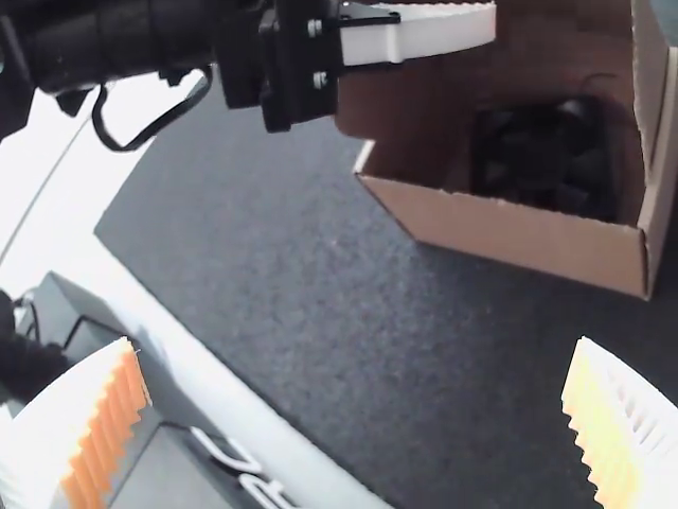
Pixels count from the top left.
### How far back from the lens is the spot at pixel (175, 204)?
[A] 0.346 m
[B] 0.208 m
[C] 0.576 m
[C]

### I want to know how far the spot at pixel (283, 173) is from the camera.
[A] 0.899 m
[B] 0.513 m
[B]

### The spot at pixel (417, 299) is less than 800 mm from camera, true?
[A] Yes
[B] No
[A]

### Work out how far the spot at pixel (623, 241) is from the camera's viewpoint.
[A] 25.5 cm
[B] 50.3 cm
[A]

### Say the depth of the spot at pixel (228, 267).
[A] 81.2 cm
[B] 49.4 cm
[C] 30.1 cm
[B]

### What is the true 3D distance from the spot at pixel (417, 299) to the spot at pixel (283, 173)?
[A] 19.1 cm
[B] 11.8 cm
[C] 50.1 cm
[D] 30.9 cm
[A]

